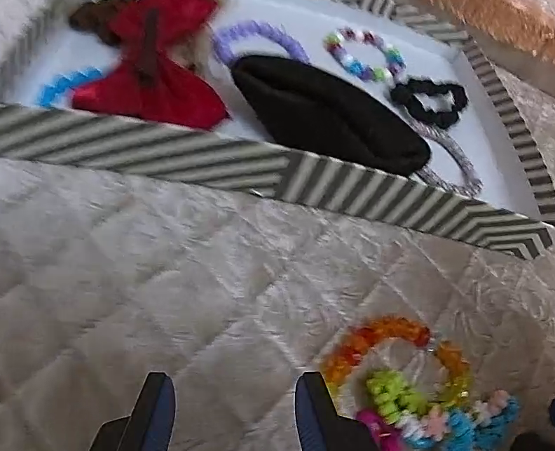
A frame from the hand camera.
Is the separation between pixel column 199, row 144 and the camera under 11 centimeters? no
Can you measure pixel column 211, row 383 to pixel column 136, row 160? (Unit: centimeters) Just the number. 10.4
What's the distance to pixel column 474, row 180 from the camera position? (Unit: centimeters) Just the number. 26.5
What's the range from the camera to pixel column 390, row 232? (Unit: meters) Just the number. 0.224
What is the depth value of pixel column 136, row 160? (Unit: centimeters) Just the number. 18.7
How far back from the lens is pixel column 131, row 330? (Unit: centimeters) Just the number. 15.5
